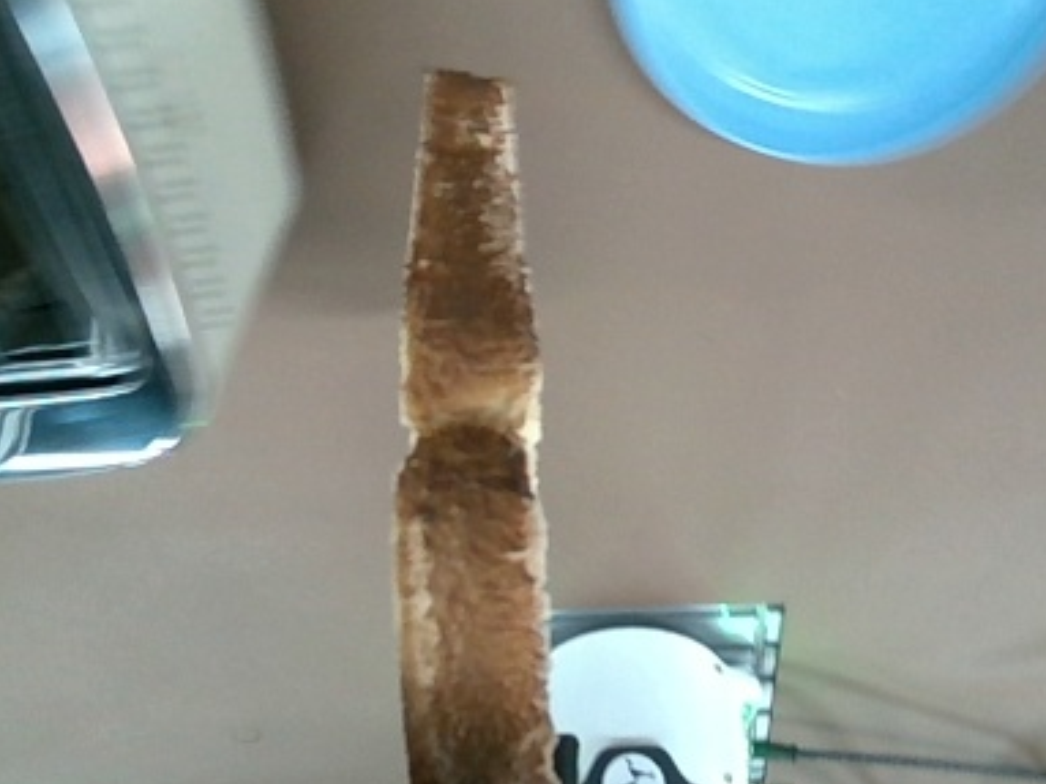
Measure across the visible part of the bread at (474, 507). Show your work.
True size ≈ 1.6 cm
Endpoints: (396, 511), (538, 504)
Size in pixels = √((538 - 396)² + (511 - 504)²) = 142 px
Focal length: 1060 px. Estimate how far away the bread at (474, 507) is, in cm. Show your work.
Depth = focal length × true size / size in pixels = 1060 × 1.6 / 142 = 11.9 cm
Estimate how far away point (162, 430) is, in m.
0.385
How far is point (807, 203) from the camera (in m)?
0.527
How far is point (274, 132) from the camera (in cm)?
47.3
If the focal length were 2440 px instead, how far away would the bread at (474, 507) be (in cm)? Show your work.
Depth = focal length × true size / size in pixels = 2440 × 1.6 / 142 = 27.5 cm
